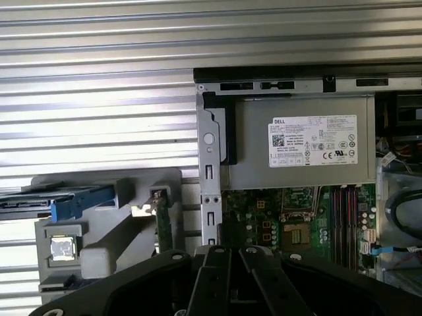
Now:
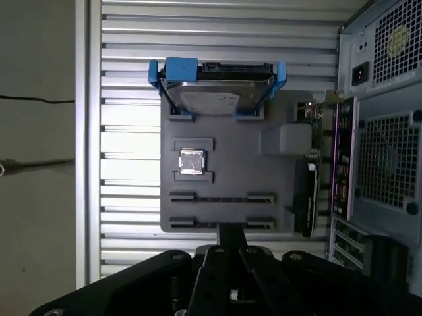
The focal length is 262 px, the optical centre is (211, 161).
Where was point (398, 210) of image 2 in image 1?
out of view
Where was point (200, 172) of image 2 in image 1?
[72, 258]
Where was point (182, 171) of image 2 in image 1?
[54, 258]
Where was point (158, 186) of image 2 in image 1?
[37, 270]
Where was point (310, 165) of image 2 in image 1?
hidden
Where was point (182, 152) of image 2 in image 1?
[53, 240]
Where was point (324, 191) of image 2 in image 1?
hidden
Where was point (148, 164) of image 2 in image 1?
[27, 249]
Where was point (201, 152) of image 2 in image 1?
[71, 238]
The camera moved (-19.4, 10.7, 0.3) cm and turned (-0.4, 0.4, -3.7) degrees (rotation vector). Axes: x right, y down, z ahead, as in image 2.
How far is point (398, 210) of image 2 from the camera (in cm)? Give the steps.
Same point in image 1: out of view, so can't triangulate
Depth by eye ≈ 24.4 cm
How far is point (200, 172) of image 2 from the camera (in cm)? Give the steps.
Same point in image 1: (72, 258)
Lens distortion: small
Without the rotation = (72, 258) rotated by (0.4, -0.4, 3.7) degrees = (64, 247)
Parallax in x = 64 − 200 = -136 px
Pixels from centre = 64 − 211 = -147 px
Depth = (focal length × move right − pixels from centre × move ahead) ÷ parallax = (262 × (-19.4) − (-147) × 0.3) ÷ (-136) = (-5082.8 − (-44.1)) ÷ (-136) = -5038.7 ÷ (-136) = 37.0 cm
